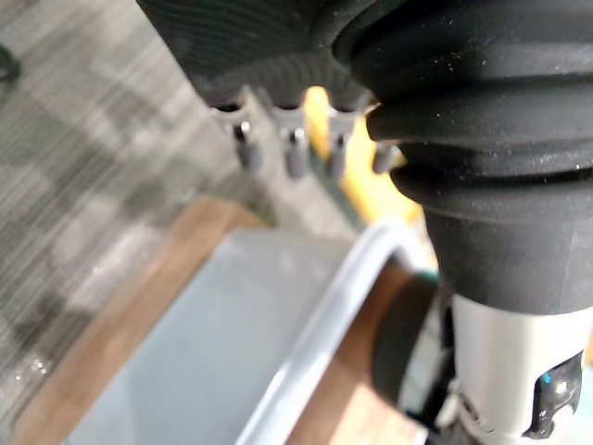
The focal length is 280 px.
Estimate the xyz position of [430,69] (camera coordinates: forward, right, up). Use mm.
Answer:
(41, 18, 24)

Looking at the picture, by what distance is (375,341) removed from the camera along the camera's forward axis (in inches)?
9.12

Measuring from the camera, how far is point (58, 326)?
1.554ft

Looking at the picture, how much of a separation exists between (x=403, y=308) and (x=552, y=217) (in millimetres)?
201

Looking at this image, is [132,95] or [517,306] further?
[132,95]

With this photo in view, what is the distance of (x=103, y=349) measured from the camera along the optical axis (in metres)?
0.43

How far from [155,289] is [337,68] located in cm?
48.5

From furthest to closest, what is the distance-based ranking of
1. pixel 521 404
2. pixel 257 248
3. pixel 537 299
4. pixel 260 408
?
pixel 257 248
pixel 260 408
pixel 521 404
pixel 537 299

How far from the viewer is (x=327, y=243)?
30.7 cm

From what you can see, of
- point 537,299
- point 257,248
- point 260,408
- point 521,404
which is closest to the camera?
point 537,299

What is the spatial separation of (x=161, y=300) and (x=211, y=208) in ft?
0.60

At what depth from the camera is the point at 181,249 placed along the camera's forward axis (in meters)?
0.49

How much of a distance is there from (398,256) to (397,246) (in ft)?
0.03

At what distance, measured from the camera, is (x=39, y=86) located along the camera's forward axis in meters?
0.40

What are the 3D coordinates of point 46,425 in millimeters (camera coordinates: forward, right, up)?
(388, -366, -275)

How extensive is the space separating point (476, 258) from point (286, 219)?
716 millimetres

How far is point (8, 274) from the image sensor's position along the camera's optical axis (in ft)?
1.37

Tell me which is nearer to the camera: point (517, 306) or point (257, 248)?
point (517, 306)

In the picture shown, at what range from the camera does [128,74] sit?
1.537 feet

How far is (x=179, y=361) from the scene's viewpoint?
0.32 meters

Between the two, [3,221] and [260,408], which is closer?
[260,408]

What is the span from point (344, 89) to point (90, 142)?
53.1cm

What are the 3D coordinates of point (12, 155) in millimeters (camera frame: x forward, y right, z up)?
(395, -419, 109)
